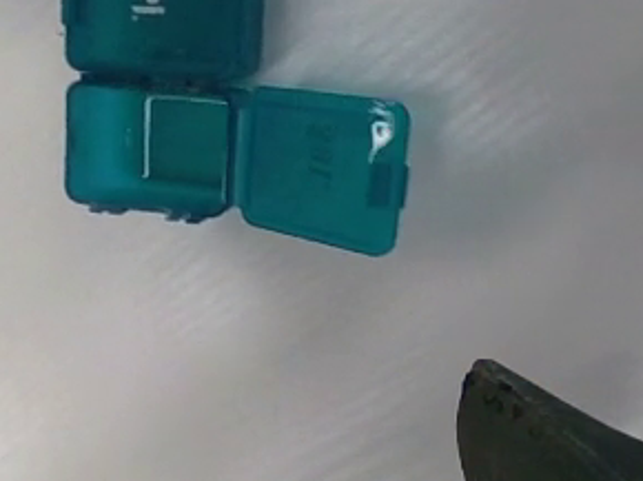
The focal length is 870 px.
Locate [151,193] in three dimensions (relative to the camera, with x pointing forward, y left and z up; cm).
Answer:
(18.6, 3.7, 1.0)

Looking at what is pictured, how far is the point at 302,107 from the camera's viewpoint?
169 millimetres

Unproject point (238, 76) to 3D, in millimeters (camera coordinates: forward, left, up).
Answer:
(183, 18, 34)

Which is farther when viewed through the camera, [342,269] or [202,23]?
[342,269]

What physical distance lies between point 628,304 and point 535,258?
2.1cm

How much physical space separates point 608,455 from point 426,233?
0.097 m

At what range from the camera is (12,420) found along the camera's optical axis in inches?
9.04

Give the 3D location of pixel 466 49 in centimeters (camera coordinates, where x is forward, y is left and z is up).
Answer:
(18.6, -3.0, 4.0)

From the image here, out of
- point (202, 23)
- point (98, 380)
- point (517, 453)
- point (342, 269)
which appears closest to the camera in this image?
point (517, 453)

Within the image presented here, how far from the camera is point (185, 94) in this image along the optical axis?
0.181m

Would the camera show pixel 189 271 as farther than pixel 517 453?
Yes

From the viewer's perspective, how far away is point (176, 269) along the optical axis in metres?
0.210

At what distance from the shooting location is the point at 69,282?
218 mm

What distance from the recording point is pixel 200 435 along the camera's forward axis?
217 mm

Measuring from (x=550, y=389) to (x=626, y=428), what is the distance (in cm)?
1.8

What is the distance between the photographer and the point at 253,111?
175 mm

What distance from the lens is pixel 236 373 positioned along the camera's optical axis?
0.212m

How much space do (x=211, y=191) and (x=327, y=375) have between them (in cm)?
5.4

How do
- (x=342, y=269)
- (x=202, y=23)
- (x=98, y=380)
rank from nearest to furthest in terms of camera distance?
(x=202, y=23) < (x=342, y=269) < (x=98, y=380)

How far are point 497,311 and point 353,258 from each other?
34mm

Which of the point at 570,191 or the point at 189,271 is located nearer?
the point at 570,191

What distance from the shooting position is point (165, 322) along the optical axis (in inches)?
8.41

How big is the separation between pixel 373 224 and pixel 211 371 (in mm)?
72
